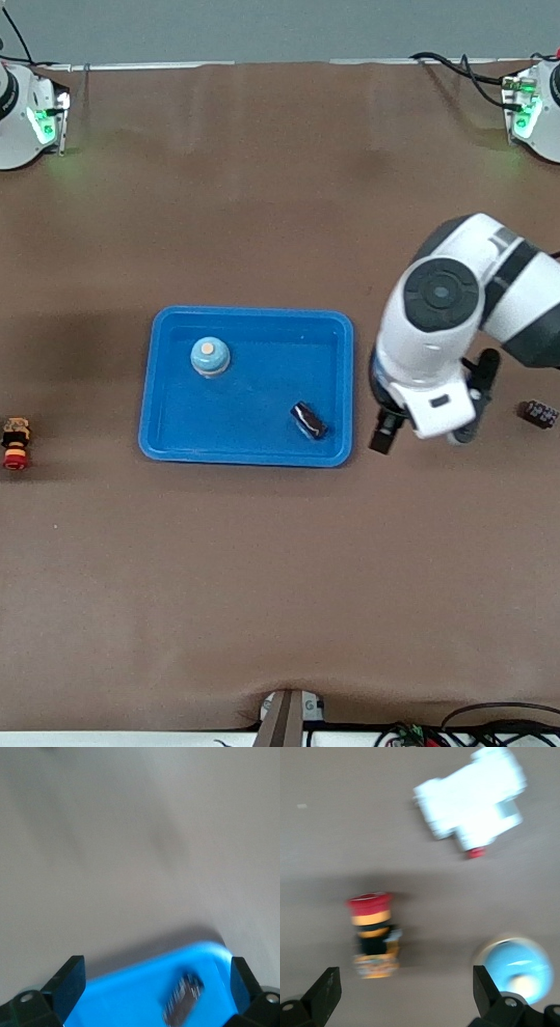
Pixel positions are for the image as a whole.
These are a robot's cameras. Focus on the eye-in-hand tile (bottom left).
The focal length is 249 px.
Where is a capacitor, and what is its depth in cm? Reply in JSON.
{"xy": [183, 1004], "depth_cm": 28.9}
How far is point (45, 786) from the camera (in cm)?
28.4
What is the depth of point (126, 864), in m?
0.30
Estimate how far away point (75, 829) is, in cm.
29.1
